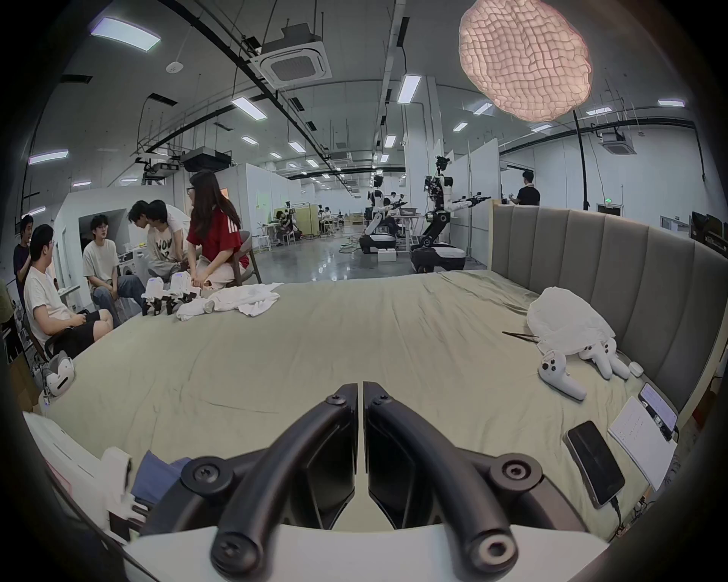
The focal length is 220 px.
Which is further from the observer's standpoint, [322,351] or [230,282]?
[230,282]

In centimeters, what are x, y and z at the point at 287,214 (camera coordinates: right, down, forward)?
(-250.8, -252.6, 647.3)

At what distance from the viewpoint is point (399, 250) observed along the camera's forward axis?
4183 mm

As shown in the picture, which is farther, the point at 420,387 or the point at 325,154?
the point at 325,154

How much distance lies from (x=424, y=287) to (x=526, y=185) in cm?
395.8

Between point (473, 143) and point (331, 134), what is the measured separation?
16.783ft

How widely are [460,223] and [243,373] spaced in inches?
159.54

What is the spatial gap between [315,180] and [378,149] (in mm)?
2501

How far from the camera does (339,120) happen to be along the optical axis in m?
5.879

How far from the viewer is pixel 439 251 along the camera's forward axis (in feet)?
8.242

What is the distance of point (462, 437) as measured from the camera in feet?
0.839

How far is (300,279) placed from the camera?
3.053m

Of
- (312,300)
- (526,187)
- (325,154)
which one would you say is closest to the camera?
(312,300)

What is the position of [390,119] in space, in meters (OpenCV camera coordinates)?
(0.823, -5.466, 5.403)

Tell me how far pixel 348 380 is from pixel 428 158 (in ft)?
20.813

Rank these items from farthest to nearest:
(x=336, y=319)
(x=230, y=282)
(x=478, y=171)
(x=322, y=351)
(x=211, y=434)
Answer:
1. (x=478, y=171)
2. (x=230, y=282)
3. (x=336, y=319)
4. (x=322, y=351)
5. (x=211, y=434)

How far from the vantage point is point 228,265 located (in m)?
1.304

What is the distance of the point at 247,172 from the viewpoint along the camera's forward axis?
5526 millimetres

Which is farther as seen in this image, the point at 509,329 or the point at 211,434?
the point at 509,329

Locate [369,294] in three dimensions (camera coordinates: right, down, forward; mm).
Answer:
(21, 12, 832)

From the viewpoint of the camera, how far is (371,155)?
262.31 inches

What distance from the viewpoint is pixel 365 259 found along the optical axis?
12.552 feet

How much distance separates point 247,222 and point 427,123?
6158 millimetres
